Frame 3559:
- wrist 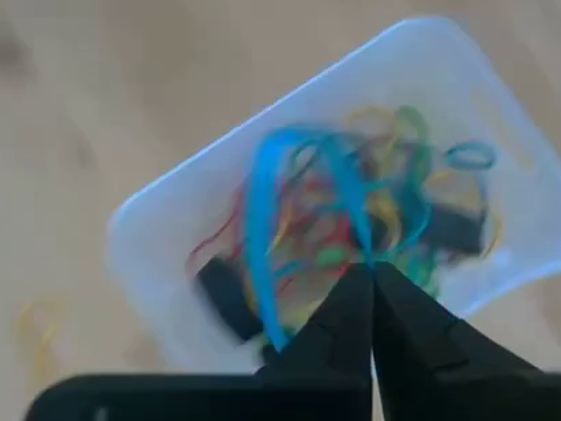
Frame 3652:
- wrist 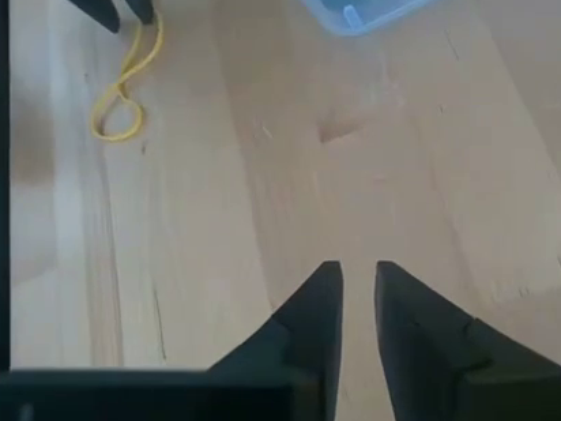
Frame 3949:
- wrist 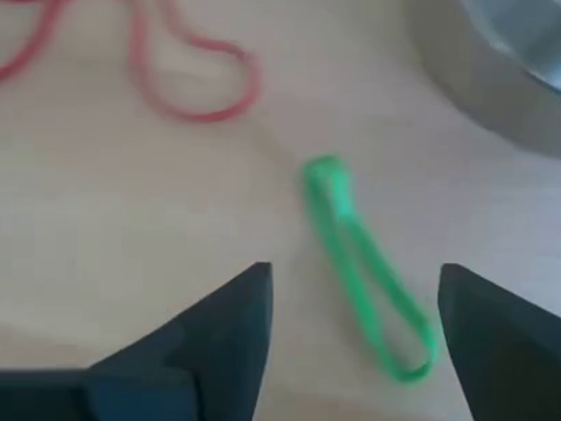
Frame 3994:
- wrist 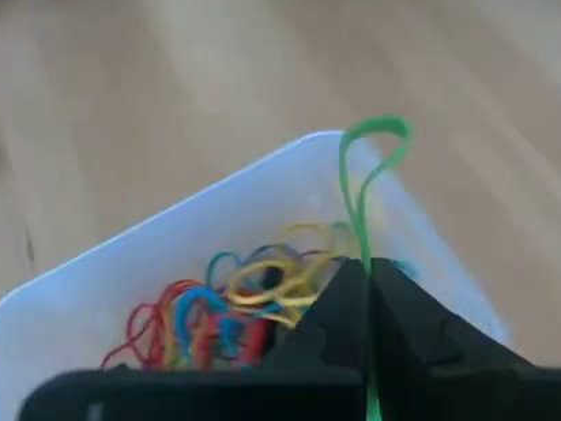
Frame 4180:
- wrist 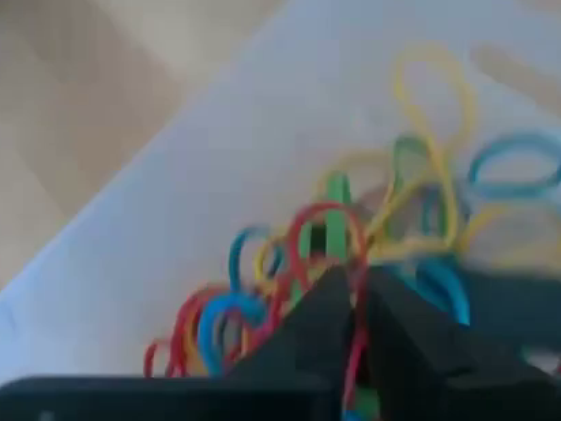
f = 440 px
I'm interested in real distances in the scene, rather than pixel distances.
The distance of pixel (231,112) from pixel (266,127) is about 23 millimetres.
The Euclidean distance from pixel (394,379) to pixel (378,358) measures 12 millimetres.
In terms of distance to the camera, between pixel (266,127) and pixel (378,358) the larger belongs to pixel (266,127).
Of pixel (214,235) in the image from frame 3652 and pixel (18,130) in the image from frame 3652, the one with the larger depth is pixel (18,130) in the image from frame 3652.
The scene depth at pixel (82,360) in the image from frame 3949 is 137 millimetres.
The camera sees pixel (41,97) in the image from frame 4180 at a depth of 290 millimetres.
